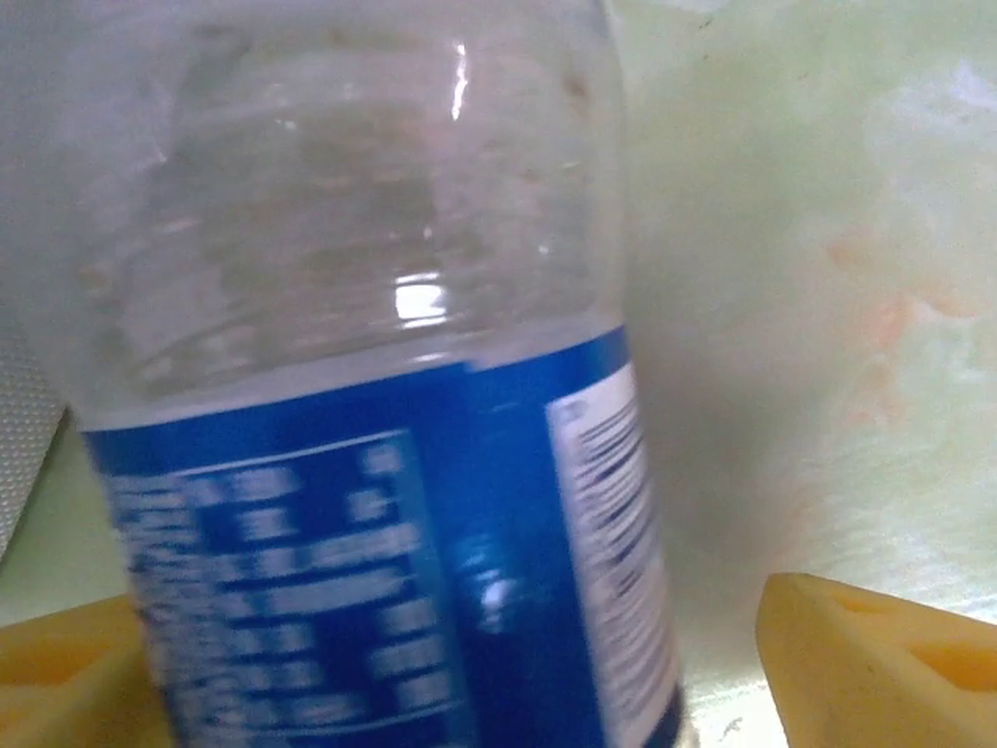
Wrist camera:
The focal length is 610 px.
Someone says the blue Pepsi label seen at (413,560) is farther from the camera than the bottle seen at (390,201). Are they right?
1) no
2) yes
1

Taking image rows numbered from the bottom, is the row of the blue Pepsi label seen at (413,560) minus the row of the bottle seen at (390,201) positive or negative?
1) positive
2) negative
2

